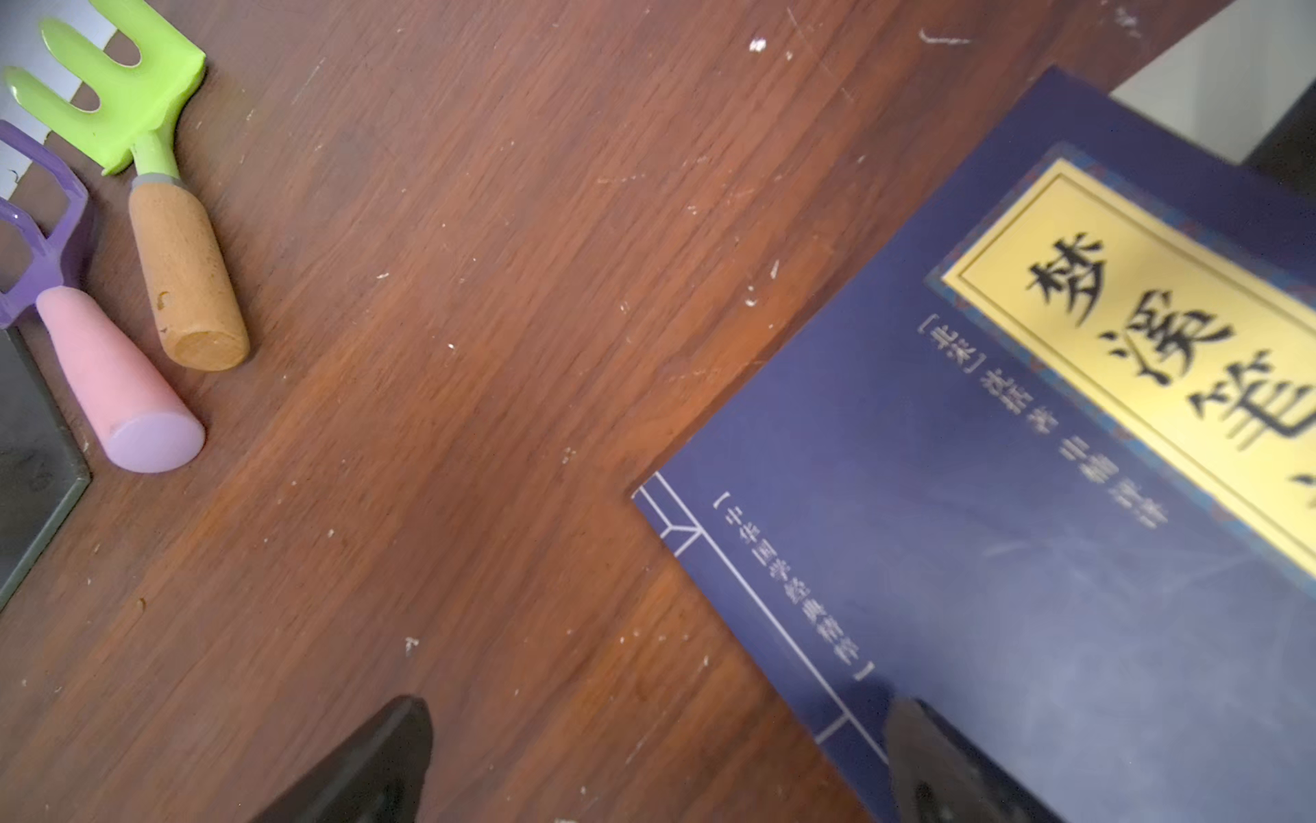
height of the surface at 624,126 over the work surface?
0.0 inches
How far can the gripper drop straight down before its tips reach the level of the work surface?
1.0 inches
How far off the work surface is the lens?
4.8 inches
